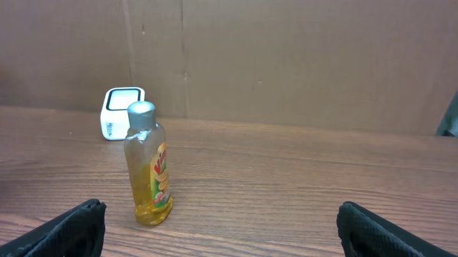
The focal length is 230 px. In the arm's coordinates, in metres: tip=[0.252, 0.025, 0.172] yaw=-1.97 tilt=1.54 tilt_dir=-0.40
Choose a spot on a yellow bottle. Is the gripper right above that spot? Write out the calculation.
Yellow bottle: pixel (145, 152)
Where the gripper would land: below the picture
Error right in the picture ≈ -0.095 m
Error up in the picture ≈ 0.163 m
Picture right, in the arm's axes = (cos(yaw), sin(yaw)) = (cos(-1.97), sin(-1.97)) = (-0.389, -0.921)
Picture up, in the arm's axes = (-sin(yaw), cos(yaw)) = (0.921, -0.389)
Move = error right × picture right + error up × picture up = -0.095 × (-0.389, -0.921) + 0.163 × (0.921, -0.389) = (0.187, 0.024) m
Goal = tip + move = (0.252, 0.025) + (0.187, 0.024) = (0.439, 0.049) m
Length of the move = √(0.187² + 0.024²) = 0.189 m
Lined up (within 0.02 m)? 0.189 ≥ 0.02, so no
